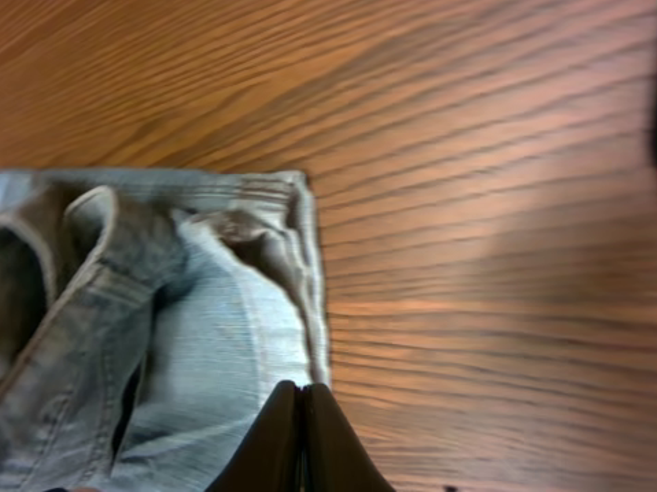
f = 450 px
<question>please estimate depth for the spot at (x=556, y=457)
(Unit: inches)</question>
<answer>about 7.6 inches</answer>
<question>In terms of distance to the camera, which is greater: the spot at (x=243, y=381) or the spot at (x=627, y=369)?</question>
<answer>the spot at (x=243, y=381)</answer>
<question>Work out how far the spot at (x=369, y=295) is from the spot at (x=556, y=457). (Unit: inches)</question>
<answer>about 4.1 inches</answer>
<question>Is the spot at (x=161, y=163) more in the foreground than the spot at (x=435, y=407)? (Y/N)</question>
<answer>N</answer>
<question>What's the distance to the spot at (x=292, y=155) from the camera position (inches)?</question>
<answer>about 9.0 inches</answer>
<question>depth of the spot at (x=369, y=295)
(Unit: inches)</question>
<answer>about 8.7 inches</answer>
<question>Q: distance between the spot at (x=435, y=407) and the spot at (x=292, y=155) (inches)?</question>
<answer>about 5.6 inches</answer>
